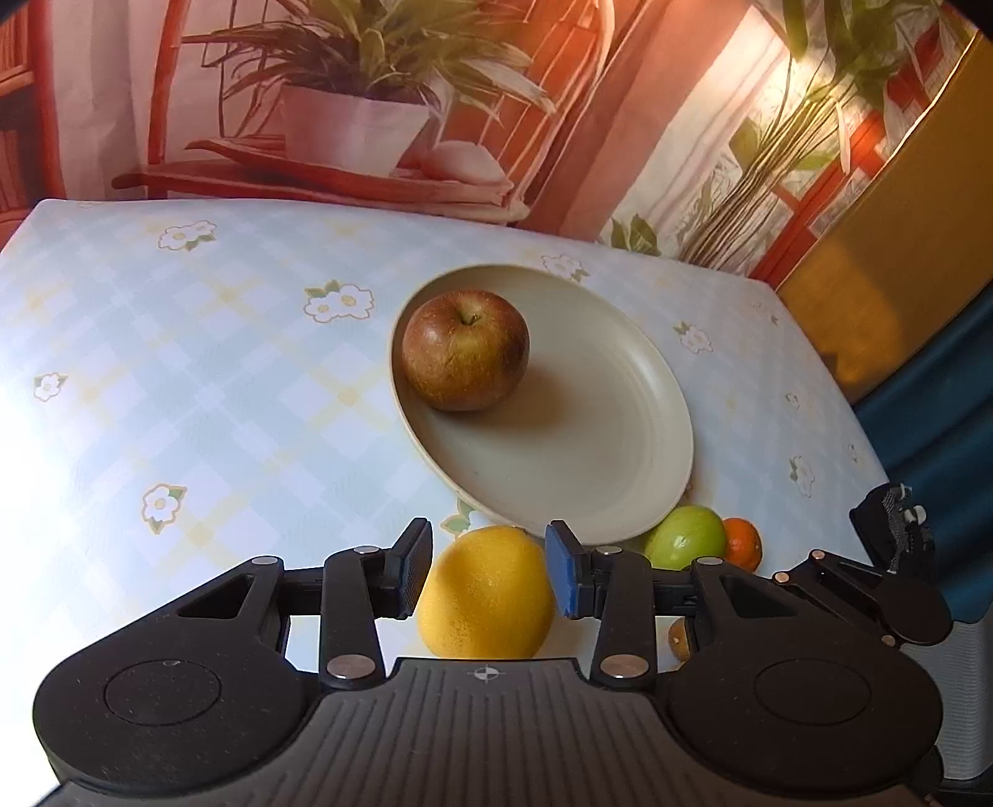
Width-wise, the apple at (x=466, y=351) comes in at 6cm.
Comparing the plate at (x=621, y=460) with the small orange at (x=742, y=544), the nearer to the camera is the small orange.
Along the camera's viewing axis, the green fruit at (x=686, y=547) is 21cm out.
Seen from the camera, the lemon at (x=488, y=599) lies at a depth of 13cm.
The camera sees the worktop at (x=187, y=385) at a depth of 20cm.
